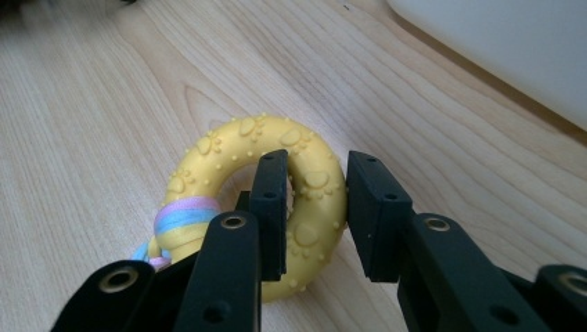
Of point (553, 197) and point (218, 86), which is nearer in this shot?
point (553, 197)

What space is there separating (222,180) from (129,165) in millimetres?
69

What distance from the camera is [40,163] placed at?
161mm

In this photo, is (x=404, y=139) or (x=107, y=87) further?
(x=107, y=87)

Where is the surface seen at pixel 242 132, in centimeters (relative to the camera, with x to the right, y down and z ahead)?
(-1.9, -1.3, 11.2)

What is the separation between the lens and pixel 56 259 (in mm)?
136

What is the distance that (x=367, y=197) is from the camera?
81mm

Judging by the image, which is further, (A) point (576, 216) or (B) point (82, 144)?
(B) point (82, 144)

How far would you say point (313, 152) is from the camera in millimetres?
103

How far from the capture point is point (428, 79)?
0.504 feet

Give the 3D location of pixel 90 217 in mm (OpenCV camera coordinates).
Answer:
(-97, 25, 143)

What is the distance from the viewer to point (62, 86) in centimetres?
18.5

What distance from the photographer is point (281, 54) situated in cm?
17.3

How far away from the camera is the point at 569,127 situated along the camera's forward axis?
0.134m

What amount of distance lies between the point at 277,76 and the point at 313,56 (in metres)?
0.024

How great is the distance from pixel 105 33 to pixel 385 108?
0.190 meters

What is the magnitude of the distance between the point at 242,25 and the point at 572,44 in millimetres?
160
